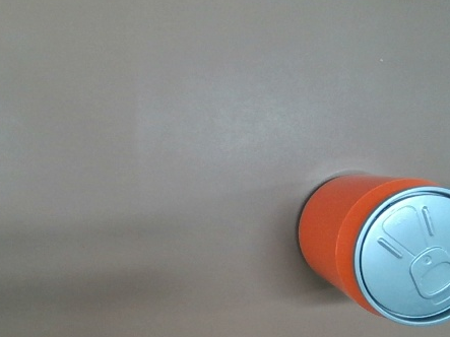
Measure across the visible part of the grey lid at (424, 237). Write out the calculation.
Physical size ≈ 16.5 cm
Opposite edges: (424, 187), (424, 324)
Size in pixels = 324 - 187 = 137 px
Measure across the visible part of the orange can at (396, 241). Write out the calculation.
Physical size ≈ 16.9 cm
Opposite edges: (371, 310), (420, 178)
Size in pixels = √((420 - 371)² + (310 - 178)²) = 141 px
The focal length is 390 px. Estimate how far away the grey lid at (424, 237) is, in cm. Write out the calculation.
Depth = focal length · physical size / size in pixels = 390 · 16.5 / 137 = 47.0 cm
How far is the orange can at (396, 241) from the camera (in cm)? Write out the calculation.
Depth = focal length · physical size / size in pixels = 390 · 16.9 / 141 = 46.7 cm
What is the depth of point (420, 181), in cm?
47.2
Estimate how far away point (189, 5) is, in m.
0.602
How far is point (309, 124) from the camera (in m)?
0.629
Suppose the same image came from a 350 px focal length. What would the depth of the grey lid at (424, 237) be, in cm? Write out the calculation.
Depth = focal length · physical size / size in pixels = 350 · 16.5 / 137 = 42.2 cm
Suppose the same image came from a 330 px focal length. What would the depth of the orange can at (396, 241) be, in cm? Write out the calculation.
Depth = focal length · physical size / size in pixels = 330 · 16.9 / 141 = 39.6 cm
